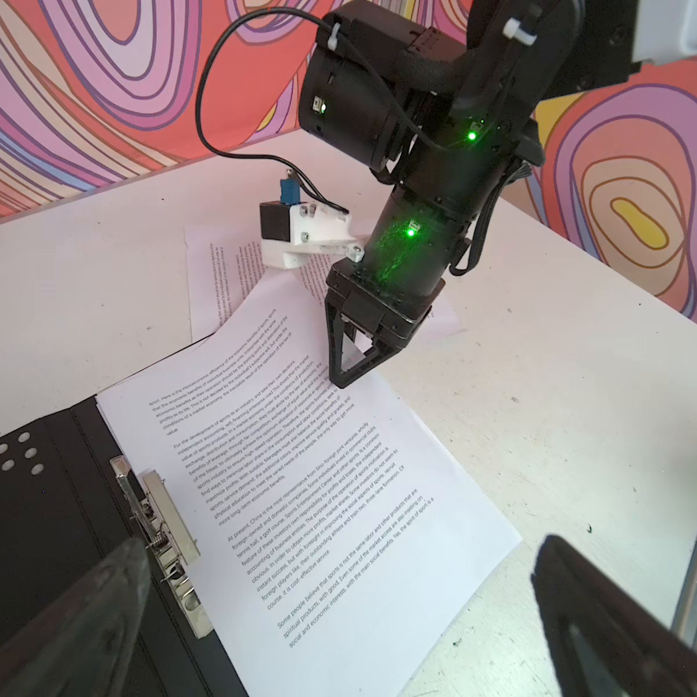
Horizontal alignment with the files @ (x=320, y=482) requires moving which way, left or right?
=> left
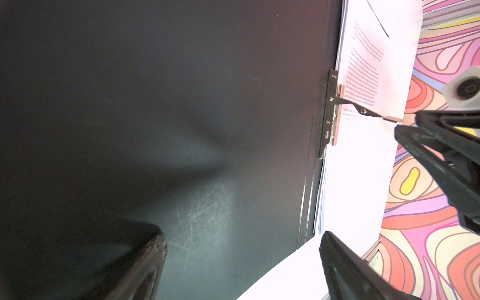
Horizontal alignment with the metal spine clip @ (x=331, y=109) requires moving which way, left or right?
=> right
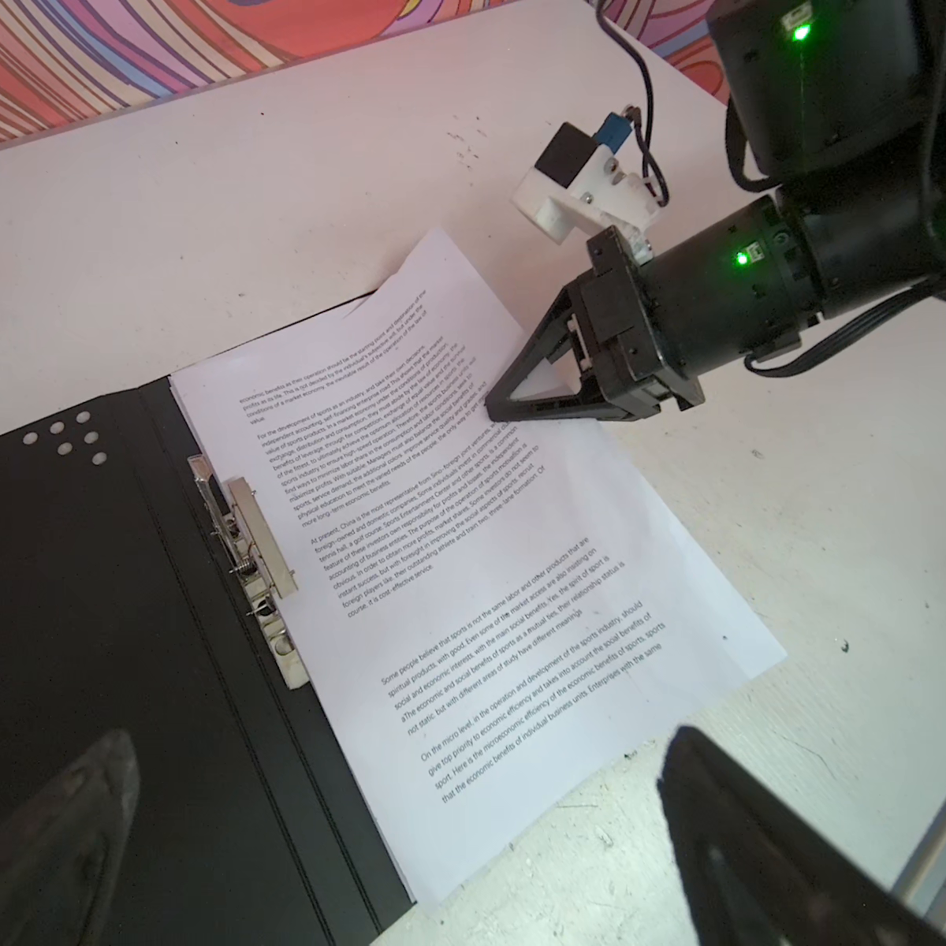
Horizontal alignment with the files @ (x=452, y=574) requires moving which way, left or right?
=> right
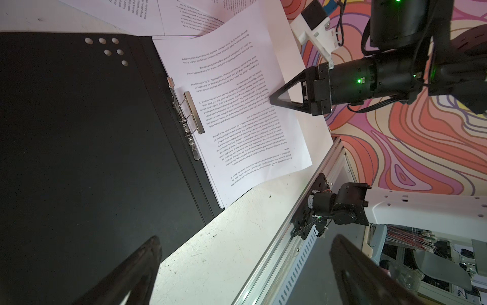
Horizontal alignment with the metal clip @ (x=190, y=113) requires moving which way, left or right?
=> left
